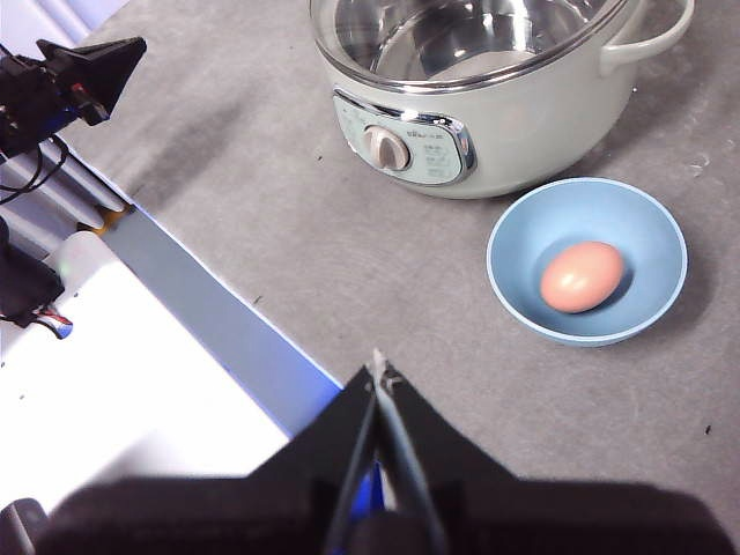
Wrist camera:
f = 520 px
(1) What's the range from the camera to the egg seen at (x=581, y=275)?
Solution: 35.0 centimetres.
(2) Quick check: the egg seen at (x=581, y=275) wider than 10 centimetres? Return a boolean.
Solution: False
